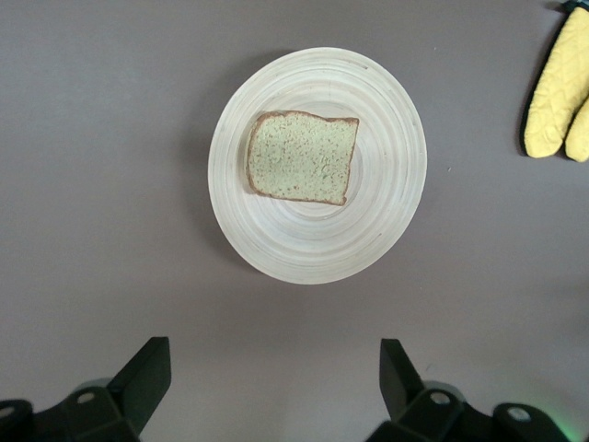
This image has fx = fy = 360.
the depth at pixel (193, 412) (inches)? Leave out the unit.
21.1
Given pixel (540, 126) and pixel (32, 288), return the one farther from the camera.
pixel (540, 126)
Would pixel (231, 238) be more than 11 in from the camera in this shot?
Yes.
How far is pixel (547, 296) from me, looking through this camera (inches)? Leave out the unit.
29.1
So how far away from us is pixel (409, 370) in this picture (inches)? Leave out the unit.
4.8
